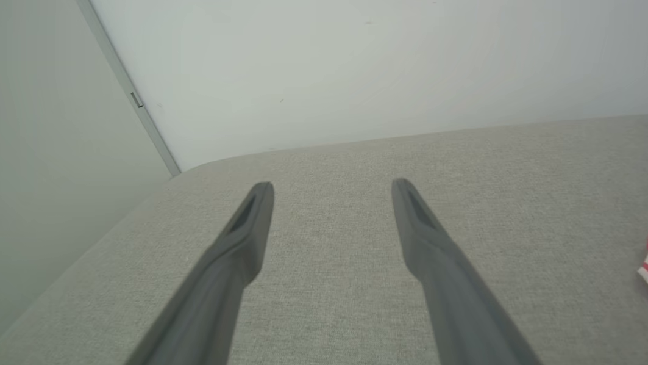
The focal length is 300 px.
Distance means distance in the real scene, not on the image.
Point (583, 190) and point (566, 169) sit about 1.5 in from each other.
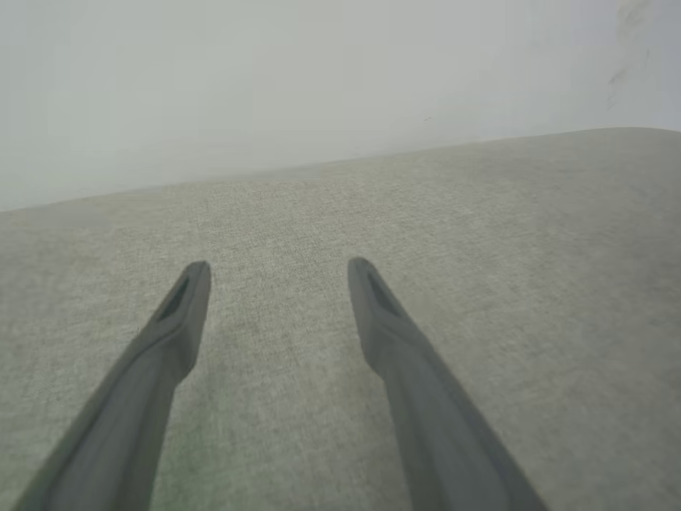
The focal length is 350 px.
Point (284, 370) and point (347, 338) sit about 1.2 in from each other.
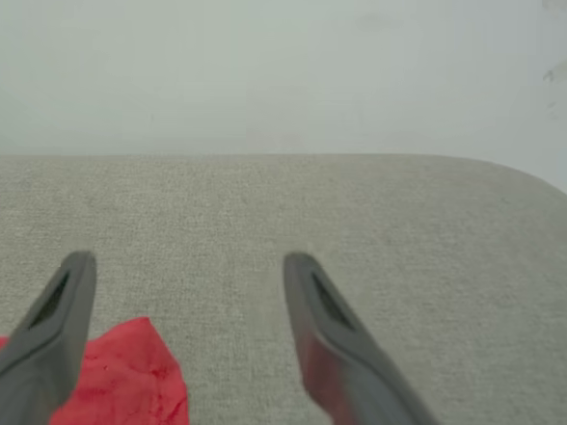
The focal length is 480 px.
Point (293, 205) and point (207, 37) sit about 10.4 in from each other.
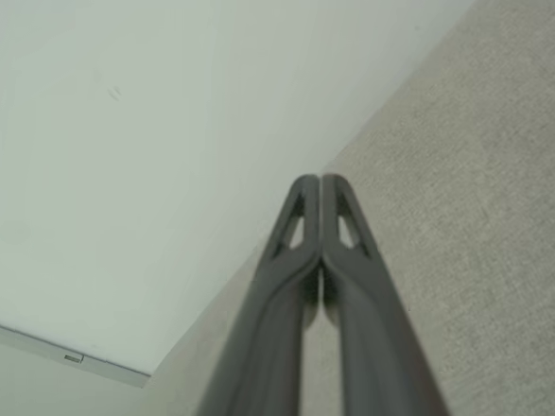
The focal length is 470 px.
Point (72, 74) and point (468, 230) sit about 23.2 in from each other.
